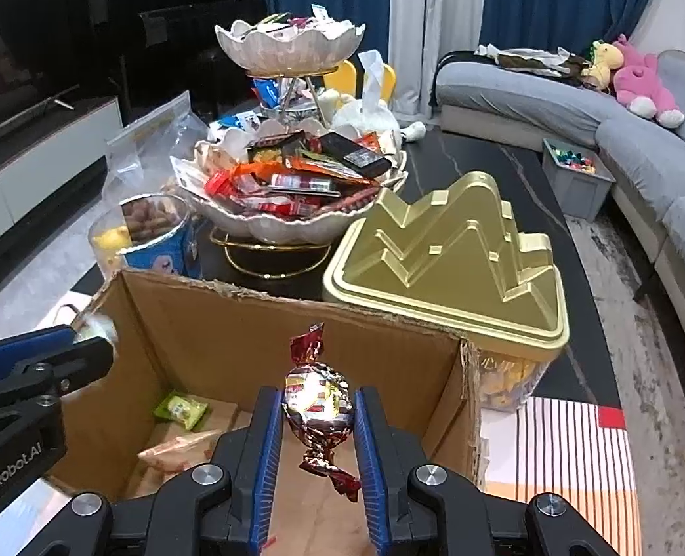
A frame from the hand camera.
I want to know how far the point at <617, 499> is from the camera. ~26.9 cm
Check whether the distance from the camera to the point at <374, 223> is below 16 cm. no
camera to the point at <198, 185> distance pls ~44.6 cm
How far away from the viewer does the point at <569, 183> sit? ~138.0 cm
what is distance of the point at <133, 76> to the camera ~142.0 cm
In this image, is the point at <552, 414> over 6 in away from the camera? yes
